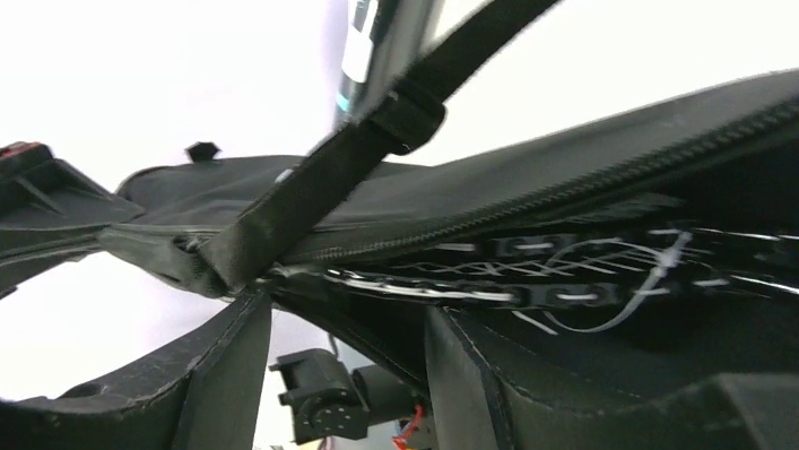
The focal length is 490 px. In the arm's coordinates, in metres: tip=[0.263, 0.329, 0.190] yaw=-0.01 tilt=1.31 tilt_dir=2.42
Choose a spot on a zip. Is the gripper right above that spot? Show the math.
Zip: pixel (726, 140)
Going straight down, the gripper lands at: (344, 298)
Offset right in the picture ≈ 0.075 m
Offset up in the picture ≈ 0.047 m
Picture right, in the arm's axes = (cos(yaw), sin(yaw)) = (cos(-0.01), sin(-0.01)) = (1.000, -0.010)
Picture up, in the arm's axes = (-sin(yaw), cos(yaw)) = (0.010, 1.000)
Move = offset right × picture right + offset up × picture up = 0.075 × (1.000, -0.010) + 0.047 × (0.010, 1.000) = (0.075, 0.046) m
New position = tip + move = (0.263, 0.329) + (0.075, 0.046) = (0.338, 0.375) m
Distance to move = √(0.075² + 0.046²) = 0.088 m
Lined up (within 0.02 m)? 0.088 ≥ 0.02, so no
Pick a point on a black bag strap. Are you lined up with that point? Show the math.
Black bag strap: pixel (396, 127)
Going straight down, the gripper lands at: (344, 298)
Offset right in the picture ≈ 0.026 m
Offset up in the picture ≈ 0.050 m
Picture right, in the arm's axes = (cos(yaw), sin(yaw)) = (cos(-0.01), sin(-0.01)) = (1.000, -0.010)
Picture up, in the arm's axes = (-sin(yaw), cos(yaw)) = (0.010, 1.000)
Move = offset right × picture right + offset up × picture up = 0.026 × (1.000, -0.010) + 0.050 × (0.010, 1.000) = (0.026, 0.050) m
New position = tip + move = (0.263, 0.329) + (0.026, 0.050) = (0.289, 0.379) m
Distance to move = √(0.026² + 0.050²) = 0.056 m
Lined up (within 0.02 m)? 0.056 ≥ 0.02, so no
